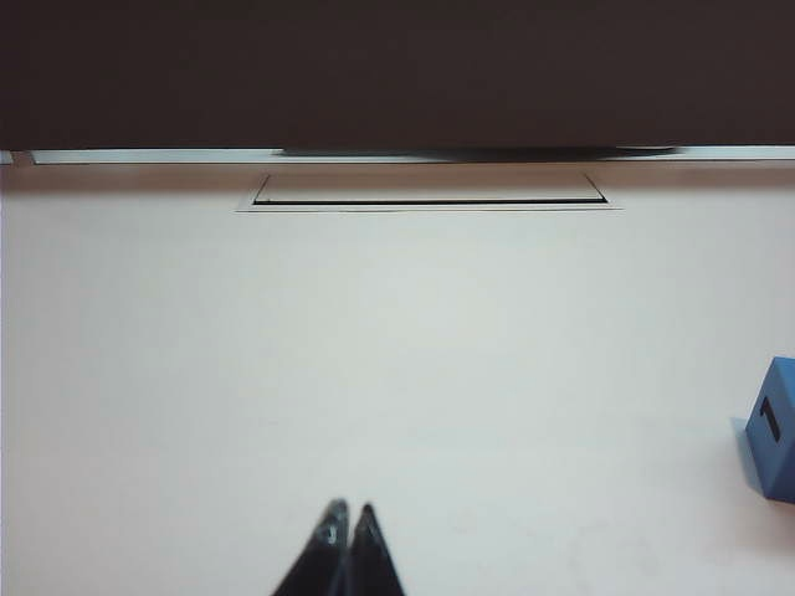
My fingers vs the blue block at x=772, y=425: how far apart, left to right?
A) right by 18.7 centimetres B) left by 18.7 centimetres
A
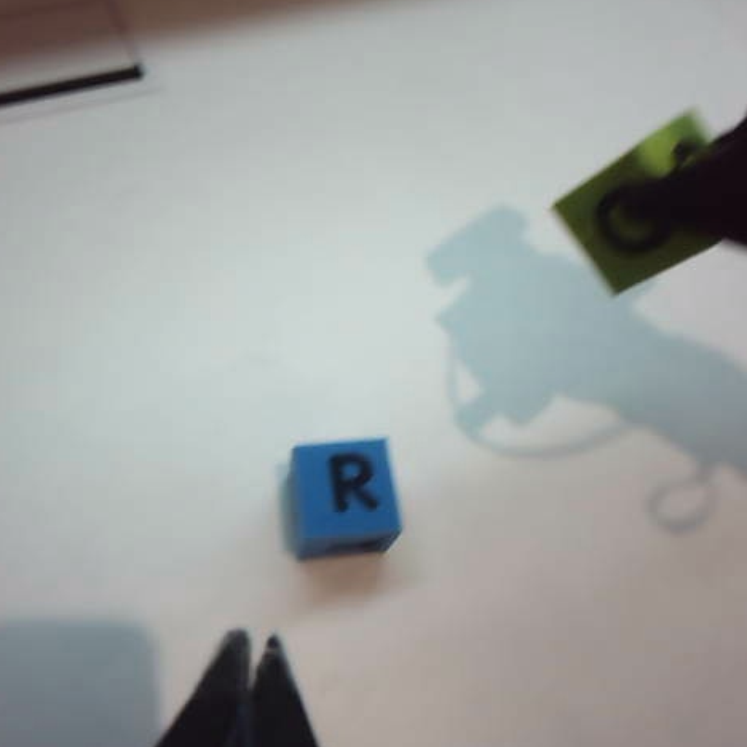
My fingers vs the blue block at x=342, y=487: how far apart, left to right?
Right by 1.5 centimetres
